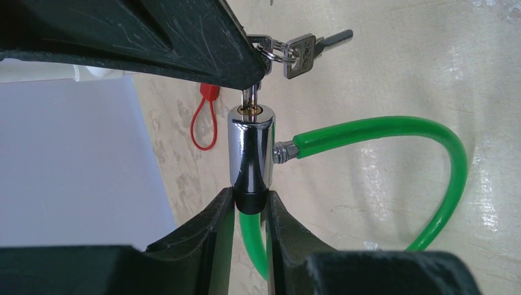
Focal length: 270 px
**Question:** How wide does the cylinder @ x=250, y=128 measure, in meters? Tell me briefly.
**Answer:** The cylinder @ x=250, y=128 has a width of 0.02m.

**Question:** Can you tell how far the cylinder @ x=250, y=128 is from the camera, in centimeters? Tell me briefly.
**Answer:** The cylinder @ x=250, y=128 has a depth from the camera of 11cm.

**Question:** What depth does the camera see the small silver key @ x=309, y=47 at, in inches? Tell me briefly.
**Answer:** The small silver key @ x=309, y=47 lies at roughly 5in from the camera.

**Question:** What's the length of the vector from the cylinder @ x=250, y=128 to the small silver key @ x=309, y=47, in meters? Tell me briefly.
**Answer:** Taking depth into account, the cylinder @ x=250, y=128 and the small silver key @ x=309, y=47 are 0.05m apart.

